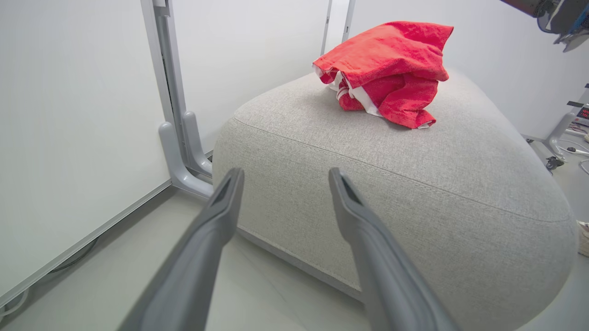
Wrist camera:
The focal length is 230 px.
So how far is the seat @ 414,183 from the clothing @ 391,64 (centimetres)?
=> ~16.4 cm
What's the camera depth reading for the seat @ 414,183 (centimetres)?
=> ~27.8 cm
what is distance between pixel 284,102 and pixel 369,139
[centimetres]
=> ~17.3 cm
distance camera pixel 424,257
[centimetres]
=> ~28.1 cm
How far from the camera would you say pixel 169,168 is (centimetres)?
=> ~61.2 cm
